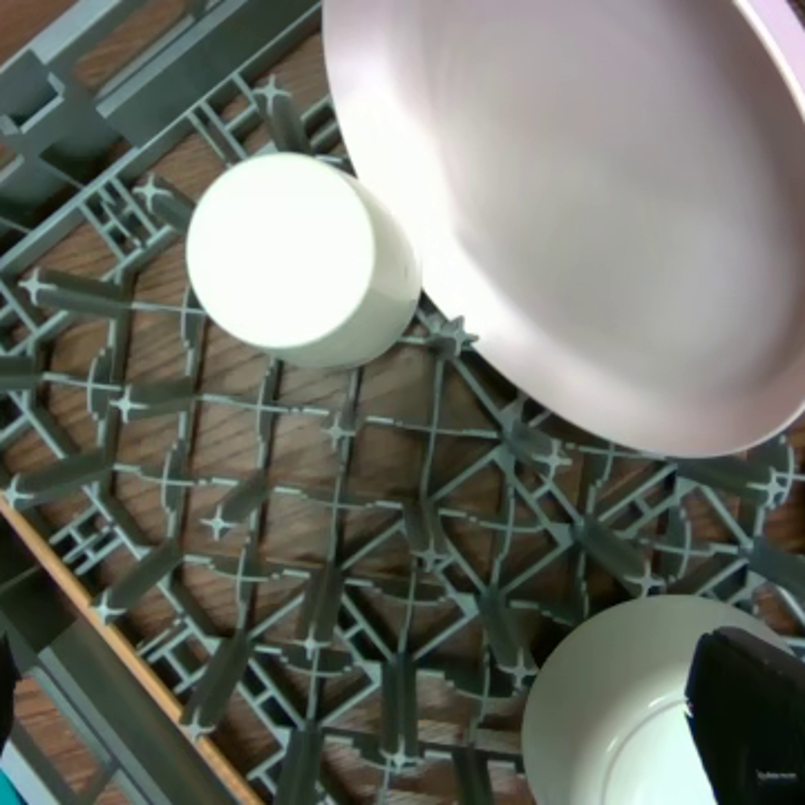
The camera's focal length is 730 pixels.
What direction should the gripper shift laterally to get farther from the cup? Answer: right
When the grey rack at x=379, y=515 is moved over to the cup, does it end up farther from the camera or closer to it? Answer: closer
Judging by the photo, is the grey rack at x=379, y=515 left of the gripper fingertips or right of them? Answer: right
